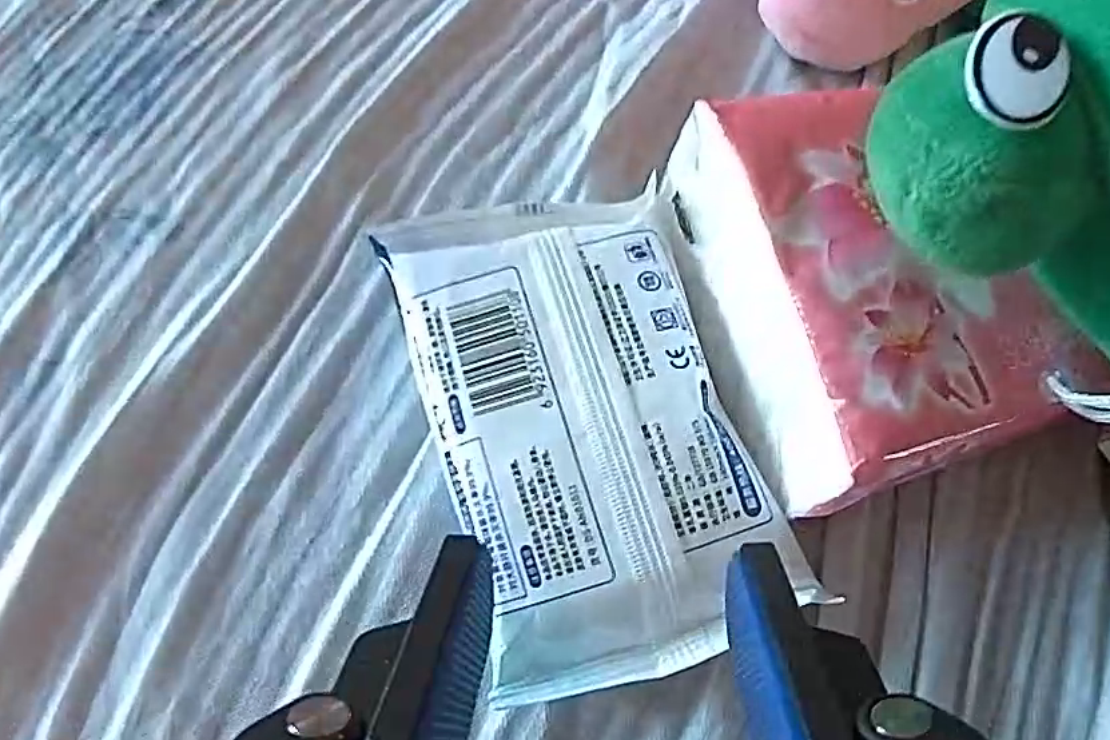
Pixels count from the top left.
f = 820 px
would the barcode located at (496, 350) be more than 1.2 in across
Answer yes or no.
no

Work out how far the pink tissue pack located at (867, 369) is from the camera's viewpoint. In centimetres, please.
Looks like 14.4 cm.

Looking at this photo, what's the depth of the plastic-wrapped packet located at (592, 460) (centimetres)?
Looks like 16.0 cm.

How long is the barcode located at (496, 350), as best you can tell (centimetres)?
It measures roughly 2.5 cm.

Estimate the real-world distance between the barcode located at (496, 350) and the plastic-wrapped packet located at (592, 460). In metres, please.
Roughly 0.032 m in a straight line.

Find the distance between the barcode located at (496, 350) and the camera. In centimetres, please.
Close to 17.1 cm.

